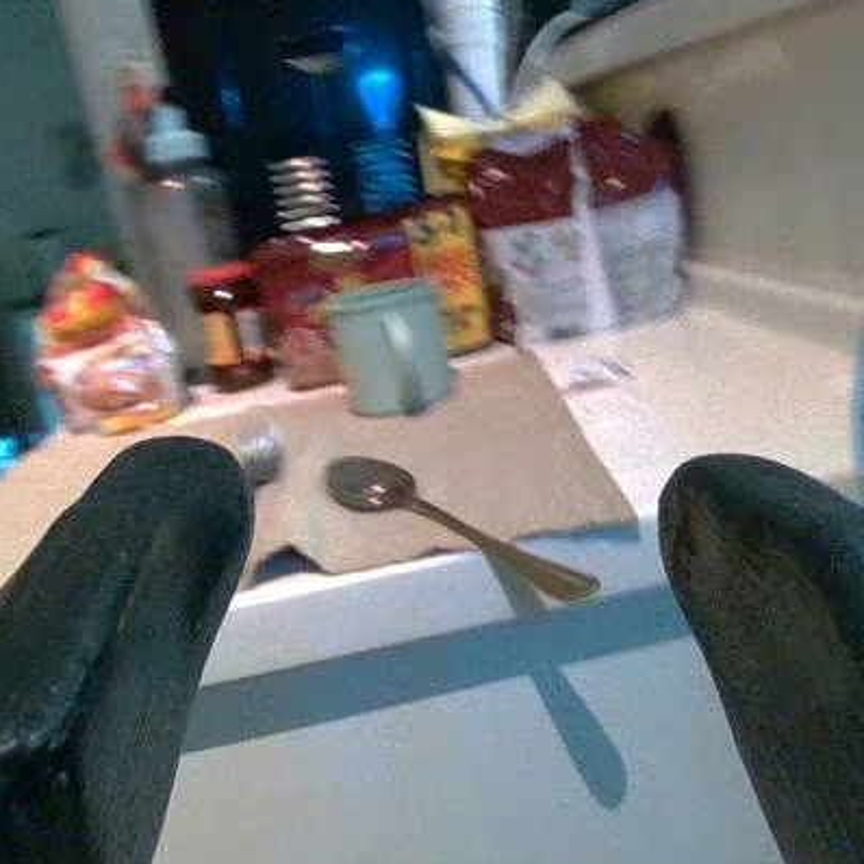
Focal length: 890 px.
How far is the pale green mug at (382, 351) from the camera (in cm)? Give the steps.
Physical size ≈ 7.5 cm
Edge pixels: (340, 360), (446, 338)
Size in pixels = √((446 − 340)² + (360 − 338)²) = 108 px
Distance from the camera = focal length × physical size / size in pixels = 890 × 7.5 / 108 = 61.8 cm
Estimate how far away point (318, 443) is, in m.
0.57
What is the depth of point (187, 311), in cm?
81.0
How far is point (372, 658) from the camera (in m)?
0.39
